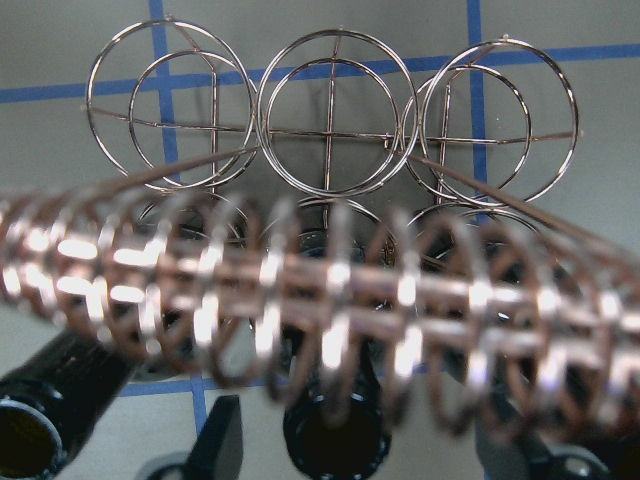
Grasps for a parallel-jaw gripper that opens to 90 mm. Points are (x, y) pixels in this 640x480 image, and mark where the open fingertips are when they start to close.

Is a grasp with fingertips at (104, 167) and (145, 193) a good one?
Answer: No

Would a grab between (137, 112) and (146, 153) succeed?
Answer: No

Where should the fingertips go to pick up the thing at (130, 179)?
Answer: [[125, 105], [170, 131]]

